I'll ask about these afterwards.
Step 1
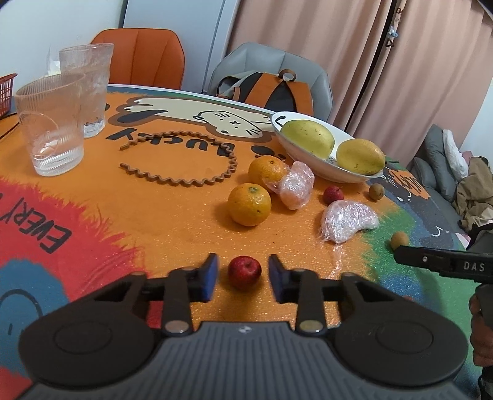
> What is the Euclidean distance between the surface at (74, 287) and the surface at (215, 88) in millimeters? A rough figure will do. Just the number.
803
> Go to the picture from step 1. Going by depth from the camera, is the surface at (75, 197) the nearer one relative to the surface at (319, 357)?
No
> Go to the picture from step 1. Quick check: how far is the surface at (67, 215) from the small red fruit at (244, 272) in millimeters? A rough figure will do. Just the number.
162
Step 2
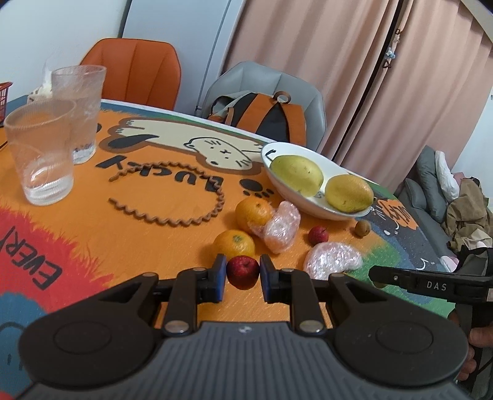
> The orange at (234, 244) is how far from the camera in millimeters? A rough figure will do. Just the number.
195
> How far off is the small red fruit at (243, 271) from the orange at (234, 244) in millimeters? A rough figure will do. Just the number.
71
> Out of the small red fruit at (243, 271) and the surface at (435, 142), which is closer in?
small red fruit at (243, 271)
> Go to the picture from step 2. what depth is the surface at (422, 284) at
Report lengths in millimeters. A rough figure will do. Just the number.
148
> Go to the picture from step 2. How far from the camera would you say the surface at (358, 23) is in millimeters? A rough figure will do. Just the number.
1041
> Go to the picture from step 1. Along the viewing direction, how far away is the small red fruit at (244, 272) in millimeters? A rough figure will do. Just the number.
153
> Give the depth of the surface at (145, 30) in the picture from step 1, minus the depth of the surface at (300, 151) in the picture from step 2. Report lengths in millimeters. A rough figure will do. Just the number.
305
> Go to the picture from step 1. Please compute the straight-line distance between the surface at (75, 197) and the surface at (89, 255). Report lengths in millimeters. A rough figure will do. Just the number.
71
